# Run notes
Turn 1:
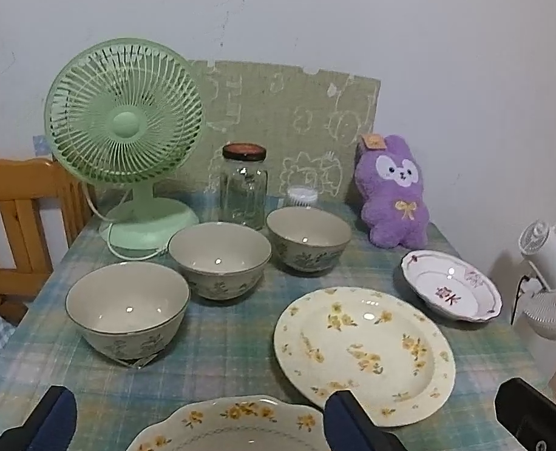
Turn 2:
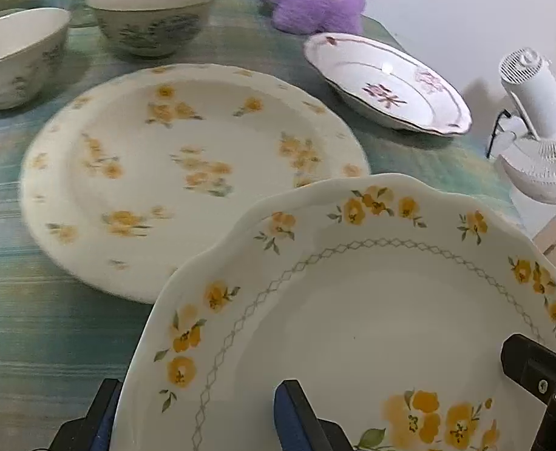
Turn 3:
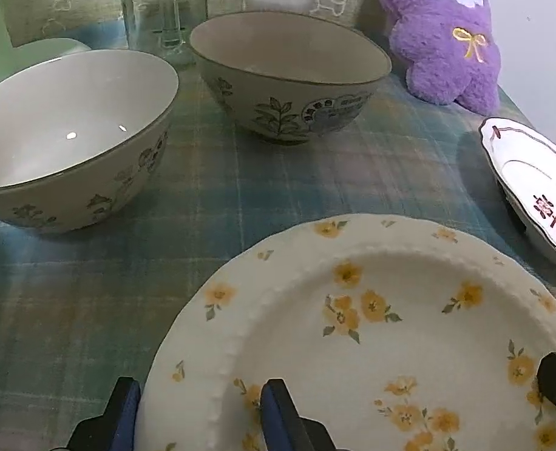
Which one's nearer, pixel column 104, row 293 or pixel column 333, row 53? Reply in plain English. Going with pixel column 104, row 293.
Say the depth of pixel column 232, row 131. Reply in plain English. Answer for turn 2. Looks like 258 mm.
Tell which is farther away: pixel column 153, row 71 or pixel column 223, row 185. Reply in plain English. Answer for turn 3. The farther one is pixel column 223, row 185.
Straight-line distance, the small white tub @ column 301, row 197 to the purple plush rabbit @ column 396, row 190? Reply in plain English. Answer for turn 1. ~175 mm
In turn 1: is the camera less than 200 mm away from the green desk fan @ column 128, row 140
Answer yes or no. No.
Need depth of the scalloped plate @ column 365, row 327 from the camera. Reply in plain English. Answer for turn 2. That's 143 mm.
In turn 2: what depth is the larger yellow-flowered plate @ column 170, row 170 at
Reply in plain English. The larger yellow-flowered plate @ column 170, row 170 sits about 230 mm away.
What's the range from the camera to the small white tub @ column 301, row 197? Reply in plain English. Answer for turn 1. 626 mm or so.
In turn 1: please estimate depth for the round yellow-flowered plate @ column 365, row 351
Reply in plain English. Approximately 404 mm.
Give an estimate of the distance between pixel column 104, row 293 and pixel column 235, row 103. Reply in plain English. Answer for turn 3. Looks like 125 mm.
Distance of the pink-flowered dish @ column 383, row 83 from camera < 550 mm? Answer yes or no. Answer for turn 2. Yes.
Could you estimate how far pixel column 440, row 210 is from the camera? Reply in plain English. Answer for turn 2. Somewhere near 158 mm.
